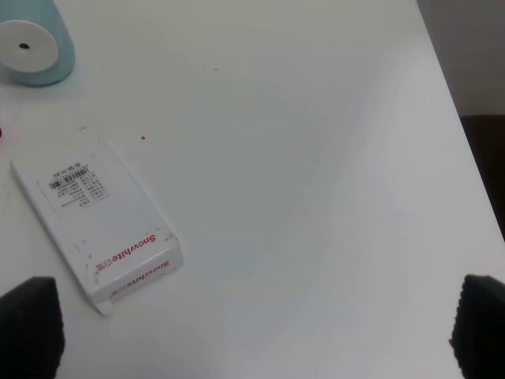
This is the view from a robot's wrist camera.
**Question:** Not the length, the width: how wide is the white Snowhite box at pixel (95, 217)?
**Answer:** about 70 mm

